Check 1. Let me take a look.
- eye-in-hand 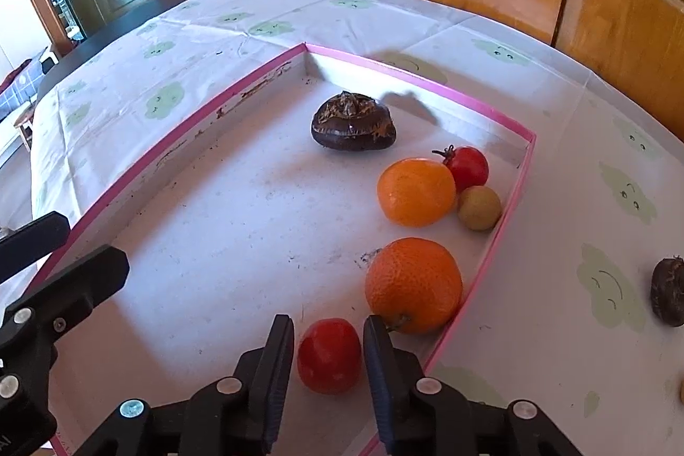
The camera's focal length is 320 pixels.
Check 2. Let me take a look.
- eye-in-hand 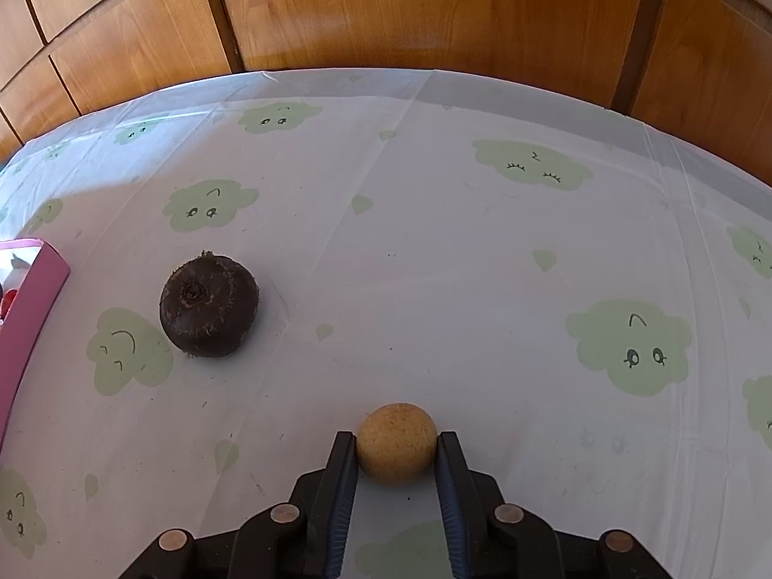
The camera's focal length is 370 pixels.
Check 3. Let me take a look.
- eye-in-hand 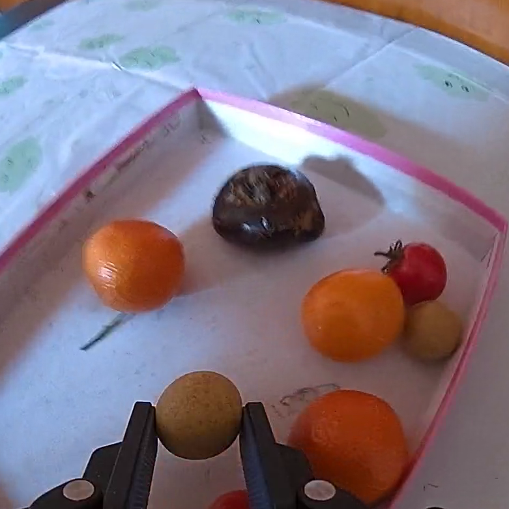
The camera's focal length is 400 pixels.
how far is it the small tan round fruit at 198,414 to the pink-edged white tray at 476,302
It's about 12.1 centimeters.
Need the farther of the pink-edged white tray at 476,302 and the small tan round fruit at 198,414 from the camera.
It would be the pink-edged white tray.
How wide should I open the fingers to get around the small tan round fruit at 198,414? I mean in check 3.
About 2.5 centimeters.
